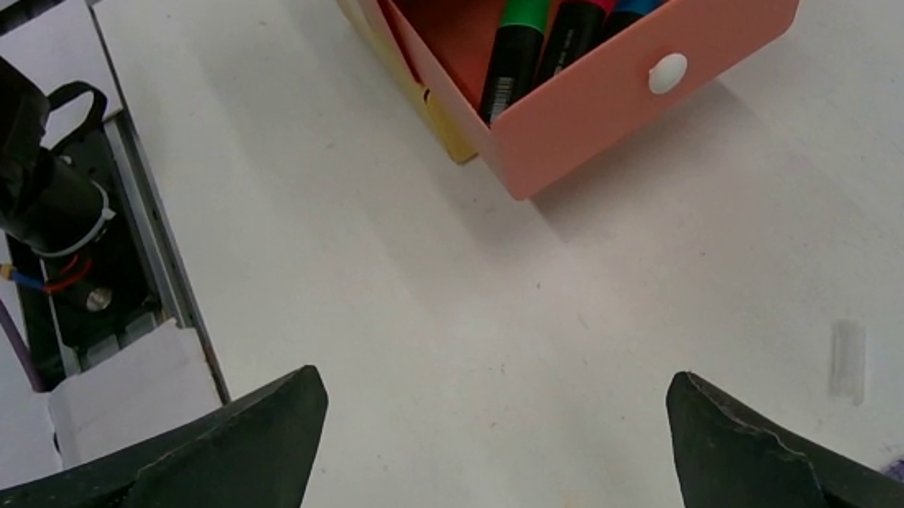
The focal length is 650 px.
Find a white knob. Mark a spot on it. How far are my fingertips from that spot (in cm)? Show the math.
Where the fingertips would meet: at (494, 387), depth ≈ 14.9 cm
White knob: at (669, 71), depth ≈ 30.4 cm
Forward = object depth - fingertip depth = 30.4 - 14.9 = 15.5 cm
Right of the fingertips ≈ 7.7 cm
Down from the fingertips ≈ -13.2 cm
Distance = √(forward² + right² + down²) = √(15.5² + 7.7² + (-13.2)²) = 21.8 cm
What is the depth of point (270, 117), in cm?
50.1
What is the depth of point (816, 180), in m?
0.39
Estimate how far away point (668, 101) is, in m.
0.33
